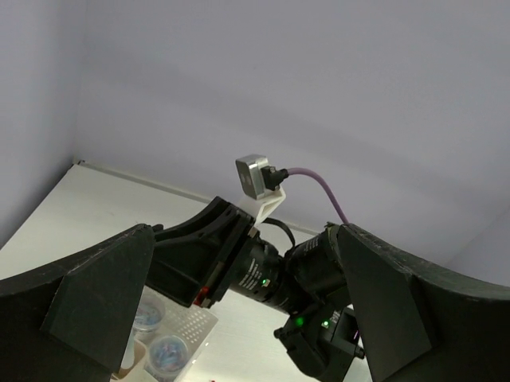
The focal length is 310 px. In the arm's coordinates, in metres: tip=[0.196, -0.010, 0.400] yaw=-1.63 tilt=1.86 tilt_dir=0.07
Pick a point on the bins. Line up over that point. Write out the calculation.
Bins: pixel (190, 322)
Where the gripper would land: below the picture
Offset right in the picture: about 0.032 m
Offset up in the picture: about 0.170 m
Picture right, in the arm's axes = (cos(yaw), sin(yaw)) = (cos(-1.63), sin(-1.63)) = (-0.059, -0.998)
Picture up, in the arm's axes = (-sin(yaw), cos(yaw)) = (0.998, -0.059)
Move = offset right * picture right + offset up * picture up = 0.032 * (-0.059, -0.998) + 0.170 * (0.998, -0.059) = (0.168, -0.042) m
Target = tip + move = (0.196, -0.010) + (0.168, -0.042) = (0.364, -0.052) m
Length of the move = sqrt(0.168^2 + (-0.042)^2) = 0.173 m
Lined up before the move (within 0.02 m)? 0.173 >= 0.02, so no
